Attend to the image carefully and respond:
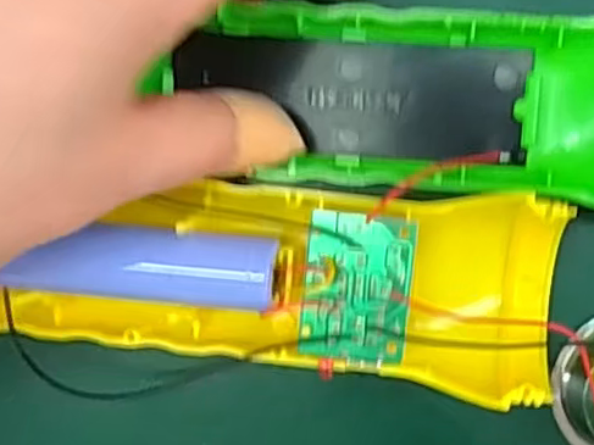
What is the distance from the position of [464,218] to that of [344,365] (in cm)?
4.9

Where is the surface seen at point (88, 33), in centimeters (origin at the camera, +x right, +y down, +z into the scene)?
(-3.1, -2.9, 12.6)

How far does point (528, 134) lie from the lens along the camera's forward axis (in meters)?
0.195

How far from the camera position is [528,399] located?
18.4 centimetres

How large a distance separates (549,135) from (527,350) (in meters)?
0.058

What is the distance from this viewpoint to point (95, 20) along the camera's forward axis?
0.413 ft

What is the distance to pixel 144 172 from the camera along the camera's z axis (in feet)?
0.520

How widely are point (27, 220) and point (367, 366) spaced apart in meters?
0.086

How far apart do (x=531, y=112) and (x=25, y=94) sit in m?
0.122

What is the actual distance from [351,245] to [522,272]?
0.167 ft

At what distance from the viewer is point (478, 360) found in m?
0.199

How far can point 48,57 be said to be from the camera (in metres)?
0.123

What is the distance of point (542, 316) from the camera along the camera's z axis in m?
0.204

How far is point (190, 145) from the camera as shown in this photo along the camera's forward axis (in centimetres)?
16.7

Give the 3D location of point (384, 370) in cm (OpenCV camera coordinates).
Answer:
(2.2, 3.6, 18.8)

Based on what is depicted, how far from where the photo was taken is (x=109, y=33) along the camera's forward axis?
12.8 centimetres

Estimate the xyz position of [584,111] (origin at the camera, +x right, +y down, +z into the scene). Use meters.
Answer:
(0.076, -0.030, 0.197)
